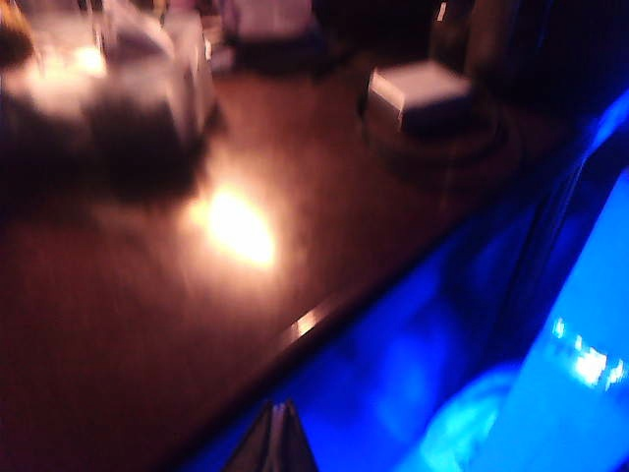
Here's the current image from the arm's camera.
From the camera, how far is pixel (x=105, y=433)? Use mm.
The camera is 214 millimeters from pixel (x=105, y=433).

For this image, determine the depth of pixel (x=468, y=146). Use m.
0.406 meters, roughly.

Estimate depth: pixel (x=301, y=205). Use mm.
I'd say 351 millimeters.

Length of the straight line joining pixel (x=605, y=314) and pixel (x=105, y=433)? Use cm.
I'd say 37.0 centimeters.

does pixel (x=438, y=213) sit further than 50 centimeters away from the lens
nope

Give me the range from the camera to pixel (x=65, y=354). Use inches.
It's roughly 9.9 inches from the lens.

